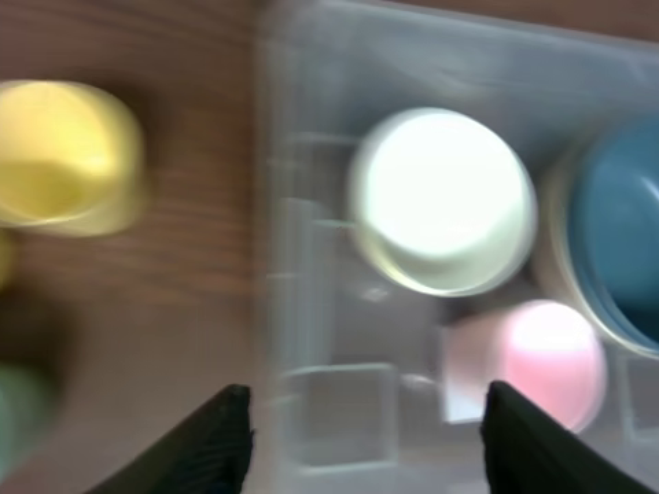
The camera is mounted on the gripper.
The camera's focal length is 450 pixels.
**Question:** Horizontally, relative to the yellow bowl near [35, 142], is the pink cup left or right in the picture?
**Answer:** Right

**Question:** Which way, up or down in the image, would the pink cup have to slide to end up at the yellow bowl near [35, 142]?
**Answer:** Up

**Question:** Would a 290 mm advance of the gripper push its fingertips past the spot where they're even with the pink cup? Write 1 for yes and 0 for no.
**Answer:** 1

